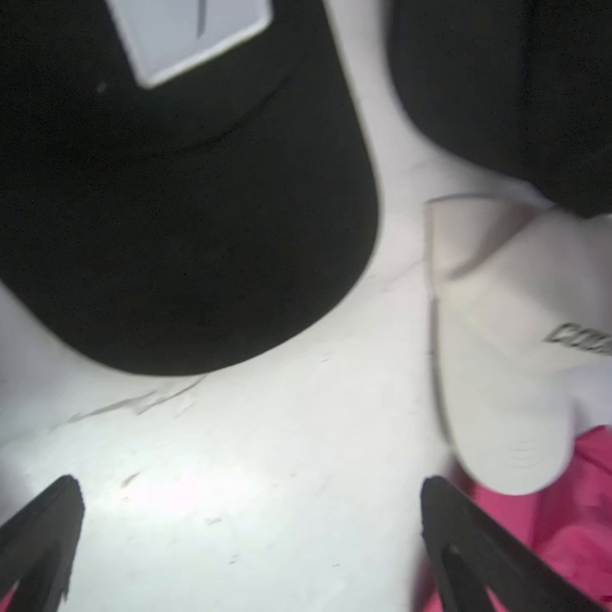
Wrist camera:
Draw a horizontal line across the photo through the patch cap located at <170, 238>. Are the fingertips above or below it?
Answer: Below.
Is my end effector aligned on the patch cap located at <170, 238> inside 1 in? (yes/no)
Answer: No.
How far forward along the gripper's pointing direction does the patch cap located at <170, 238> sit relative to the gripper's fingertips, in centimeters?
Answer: 5 cm.
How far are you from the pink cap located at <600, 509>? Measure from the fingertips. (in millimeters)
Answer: 335 mm.
